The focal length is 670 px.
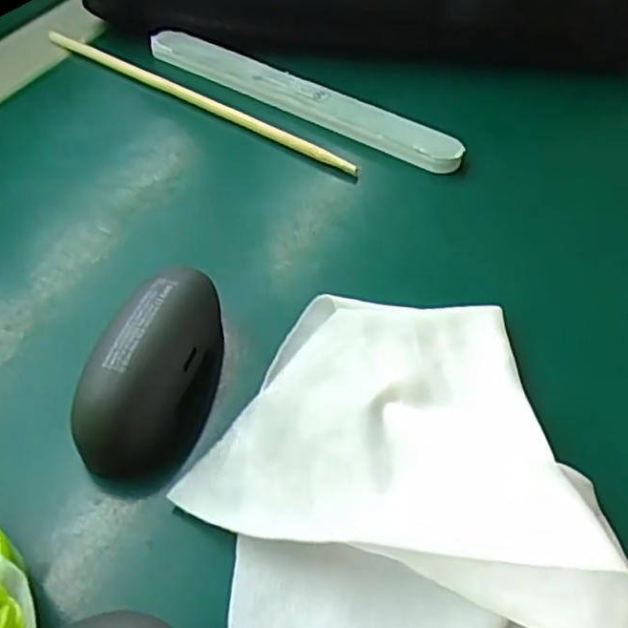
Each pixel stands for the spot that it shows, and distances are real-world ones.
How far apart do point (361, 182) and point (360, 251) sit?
0.130ft

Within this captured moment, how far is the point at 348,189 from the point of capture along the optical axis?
280 mm

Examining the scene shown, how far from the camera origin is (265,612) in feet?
0.533

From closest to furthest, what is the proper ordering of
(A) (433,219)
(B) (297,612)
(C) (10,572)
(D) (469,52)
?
1. (C) (10,572)
2. (B) (297,612)
3. (A) (433,219)
4. (D) (469,52)

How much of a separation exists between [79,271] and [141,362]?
0.248 ft

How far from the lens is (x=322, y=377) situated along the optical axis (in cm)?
20.5

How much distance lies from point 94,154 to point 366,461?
18.5 centimetres

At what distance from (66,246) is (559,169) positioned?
0.680ft

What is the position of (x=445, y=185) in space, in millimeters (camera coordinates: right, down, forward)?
(56, -54, 283)

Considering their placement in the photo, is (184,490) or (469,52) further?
(469,52)

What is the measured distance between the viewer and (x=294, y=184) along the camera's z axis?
281 millimetres

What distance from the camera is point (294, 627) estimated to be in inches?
6.31

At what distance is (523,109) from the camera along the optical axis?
32.8cm

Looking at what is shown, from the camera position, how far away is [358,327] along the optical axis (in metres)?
0.212

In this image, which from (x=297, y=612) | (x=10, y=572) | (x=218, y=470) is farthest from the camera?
(x=218, y=470)

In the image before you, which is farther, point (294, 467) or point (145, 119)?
point (145, 119)

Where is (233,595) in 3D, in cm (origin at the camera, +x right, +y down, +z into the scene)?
(-2.0, 7.0, 16.4)

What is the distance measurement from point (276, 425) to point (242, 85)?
195mm

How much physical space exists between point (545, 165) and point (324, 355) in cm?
15.0

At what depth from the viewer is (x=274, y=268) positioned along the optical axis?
0.262 meters

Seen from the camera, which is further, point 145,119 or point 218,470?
point 145,119

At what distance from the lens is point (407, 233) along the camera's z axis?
26.2 cm

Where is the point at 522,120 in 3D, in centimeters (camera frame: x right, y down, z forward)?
(10.0, -9.2, 31.9)
